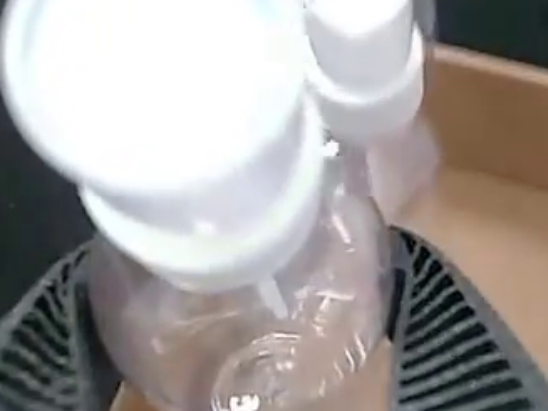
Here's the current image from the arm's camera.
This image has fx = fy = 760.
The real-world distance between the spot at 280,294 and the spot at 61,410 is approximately 31 mm.
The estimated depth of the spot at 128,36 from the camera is 65 mm.
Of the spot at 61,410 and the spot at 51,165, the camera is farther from the spot at 51,165.
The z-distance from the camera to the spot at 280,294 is 104 mm.
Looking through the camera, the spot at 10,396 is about 92 mm away.
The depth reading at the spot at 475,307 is 108 mm.
